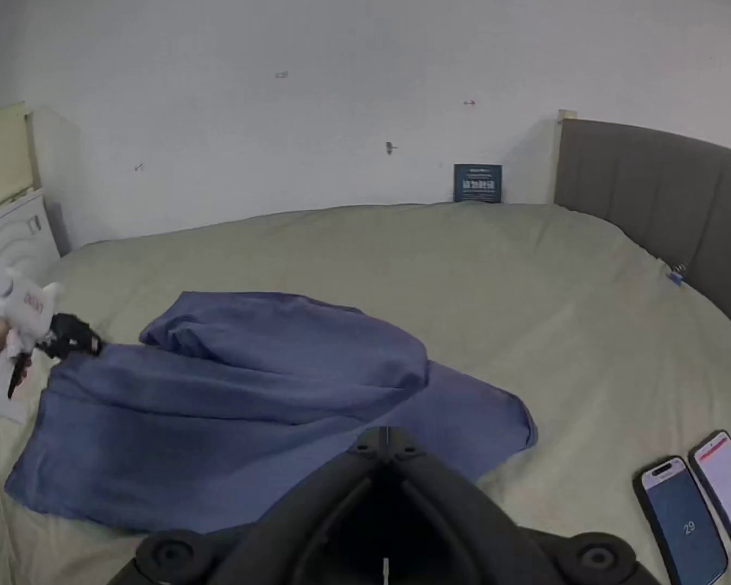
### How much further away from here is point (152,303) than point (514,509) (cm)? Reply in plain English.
Around 33 cm deeper.

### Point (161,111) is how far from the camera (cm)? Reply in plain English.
It's 85 cm away.

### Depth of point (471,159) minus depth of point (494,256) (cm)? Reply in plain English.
About 40 cm further away.

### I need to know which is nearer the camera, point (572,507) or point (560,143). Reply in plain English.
Looks like point (572,507).

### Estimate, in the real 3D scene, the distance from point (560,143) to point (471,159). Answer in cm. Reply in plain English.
Around 32 cm, point to point.

